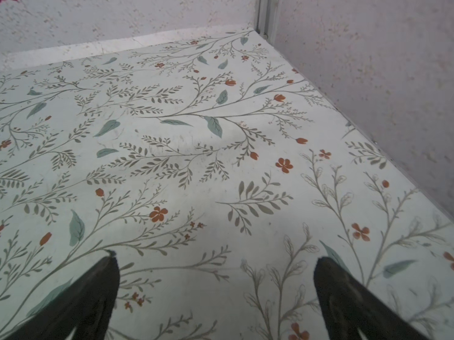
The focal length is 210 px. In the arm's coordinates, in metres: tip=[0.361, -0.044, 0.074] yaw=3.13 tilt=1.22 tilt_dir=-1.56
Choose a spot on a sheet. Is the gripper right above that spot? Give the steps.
Sheet: at (175, 154)
Where the gripper would land: (221, 297)
Error right in the image ≈ -0.046 m
Error up in the image ≈ 0.120 m
Image right, in the arm's axes = (cos(yaw), sin(yaw)) = (cos(3.13), sin(3.13)) = (-1.000, 0.012)
Image up, in the arm's axes = (-sin(yaw), cos(yaw)) = (-0.012, -1.000)
Move = error right × image right + error up × image up = -0.046 × (-1.000, 0.012) + 0.120 × (-0.012, -1.000) = (0.045, -0.121) m
New position = tip + move = (0.361, -0.044) + (0.045, -0.121) = (0.406, -0.165) m
Distance to move = √(0.045² + (-0.121)²) = 0.129 m
Lined up (within 0.02 m)? 0.129 ≥ 0.02, so no
